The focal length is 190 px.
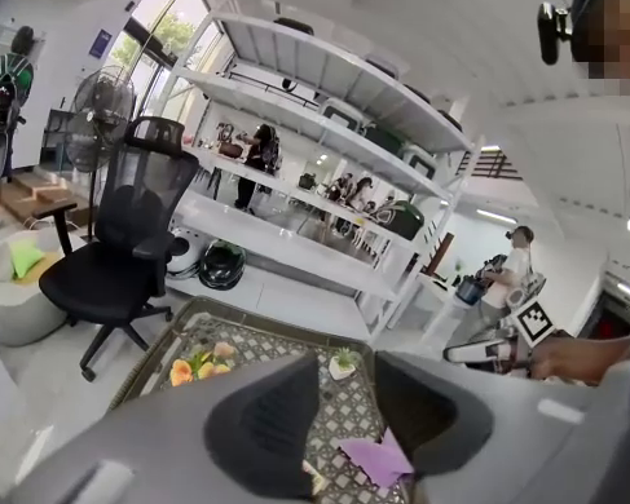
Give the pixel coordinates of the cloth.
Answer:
(375, 460)

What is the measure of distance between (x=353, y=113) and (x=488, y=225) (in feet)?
15.575

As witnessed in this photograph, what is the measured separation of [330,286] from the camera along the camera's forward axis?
77.83 inches

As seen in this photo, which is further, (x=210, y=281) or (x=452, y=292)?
(x=452, y=292)

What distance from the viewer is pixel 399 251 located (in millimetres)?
1676

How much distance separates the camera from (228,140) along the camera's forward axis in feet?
8.539

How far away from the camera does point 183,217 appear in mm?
1056

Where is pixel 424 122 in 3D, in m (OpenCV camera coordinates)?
(0.717, -0.896, 1.057)

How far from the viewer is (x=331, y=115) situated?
42.85 inches

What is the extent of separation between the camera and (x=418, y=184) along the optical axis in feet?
3.801

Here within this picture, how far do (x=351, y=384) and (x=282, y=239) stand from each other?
1.147m

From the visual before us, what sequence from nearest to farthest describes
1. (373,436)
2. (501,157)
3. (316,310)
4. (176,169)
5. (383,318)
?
(373,436) → (176,169) → (383,318) → (316,310) → (501,157)

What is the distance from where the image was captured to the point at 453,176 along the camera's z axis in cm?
129.7

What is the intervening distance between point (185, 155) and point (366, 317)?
1.868 m

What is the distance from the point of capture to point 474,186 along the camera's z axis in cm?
353.6

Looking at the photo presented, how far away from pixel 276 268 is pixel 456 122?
2.007m

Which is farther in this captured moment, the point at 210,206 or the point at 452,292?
the point at 452,292

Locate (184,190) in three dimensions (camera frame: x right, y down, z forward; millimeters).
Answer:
(-651, -305, 871)
